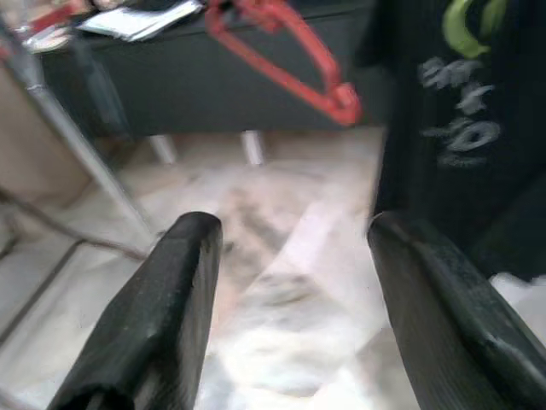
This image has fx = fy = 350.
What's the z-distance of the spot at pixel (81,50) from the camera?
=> 1.009 m
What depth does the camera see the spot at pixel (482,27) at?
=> 0.332 m
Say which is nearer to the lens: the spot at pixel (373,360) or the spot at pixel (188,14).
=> the spot at pixel (373,360)
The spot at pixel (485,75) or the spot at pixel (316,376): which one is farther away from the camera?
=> the spot at pixel (316,376)
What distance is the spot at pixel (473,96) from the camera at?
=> 0.374 m
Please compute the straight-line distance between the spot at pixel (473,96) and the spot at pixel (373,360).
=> 0.607 m
